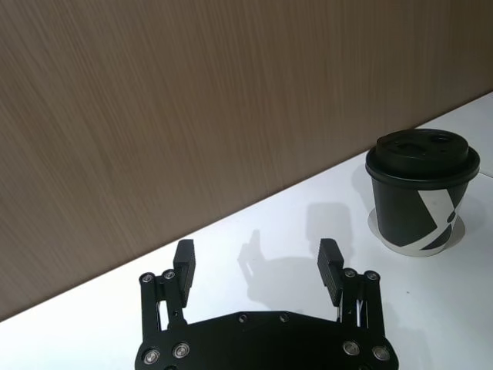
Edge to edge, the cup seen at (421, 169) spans 8.3 cm.
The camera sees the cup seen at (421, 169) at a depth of 24.2 cm.
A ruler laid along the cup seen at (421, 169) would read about 12.2 cm.
